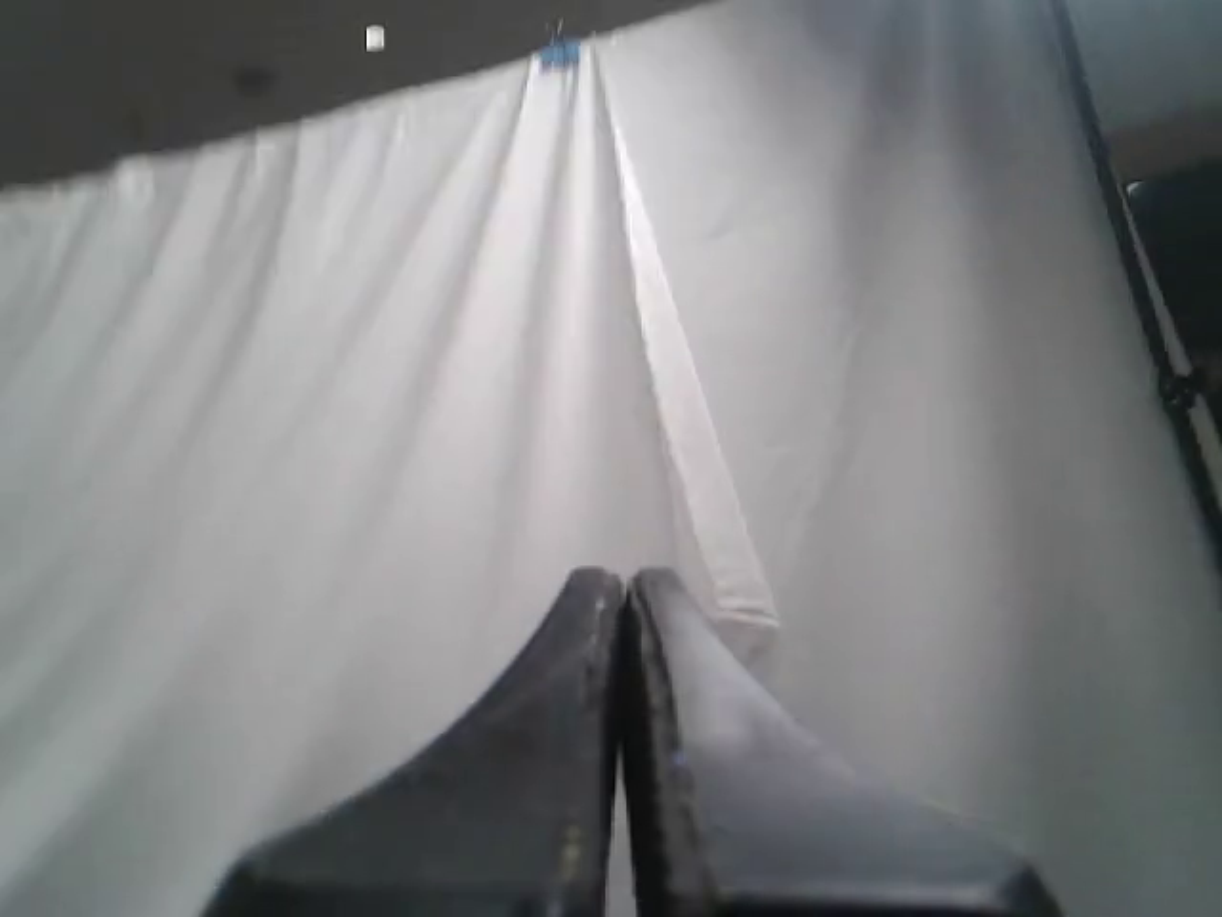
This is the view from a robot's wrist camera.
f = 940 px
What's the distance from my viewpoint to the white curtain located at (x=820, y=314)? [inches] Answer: roughly 42.8 inches
